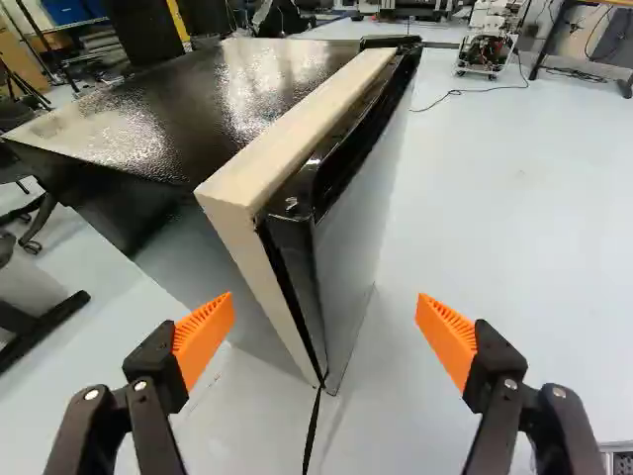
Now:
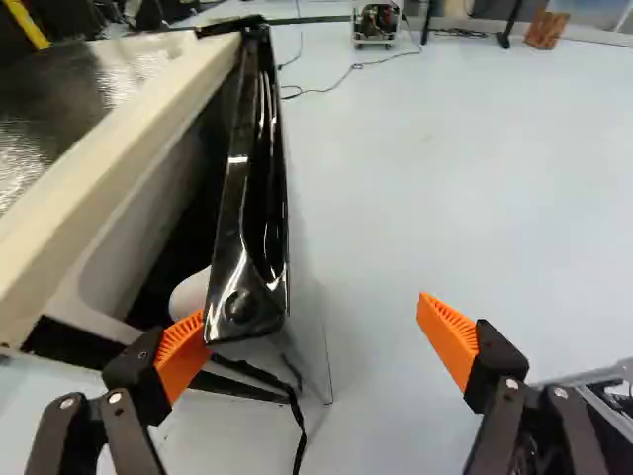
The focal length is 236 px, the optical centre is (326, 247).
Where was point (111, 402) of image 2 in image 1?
on the gripper
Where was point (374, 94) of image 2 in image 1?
[468, 121]
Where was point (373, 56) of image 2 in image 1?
[474, 85]
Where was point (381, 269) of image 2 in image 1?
[442, 290]
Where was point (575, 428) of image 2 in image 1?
on the gripper
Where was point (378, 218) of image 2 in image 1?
[449, 240]
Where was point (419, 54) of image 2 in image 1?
[525, 90]
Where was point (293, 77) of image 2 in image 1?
hidden
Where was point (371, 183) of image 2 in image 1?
[448, 206]
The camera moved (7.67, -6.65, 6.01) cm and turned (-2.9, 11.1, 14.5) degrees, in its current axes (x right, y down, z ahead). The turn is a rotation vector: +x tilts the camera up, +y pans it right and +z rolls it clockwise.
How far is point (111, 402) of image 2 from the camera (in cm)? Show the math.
Match in image 1: it moves with the camera, so can't triangulate
Depth ≈ 9.5 cm
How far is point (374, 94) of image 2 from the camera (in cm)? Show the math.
Match in image 1: (468, 121)
Lens distortion: small
Without the rotation = (468, 121) rotated by (2.9, -11.1, -14.5) degrees = (381, 91)
Disparity in x = 381 - 374 = 7 px, too small to triangulate
Depth ≈ 193.9 cm
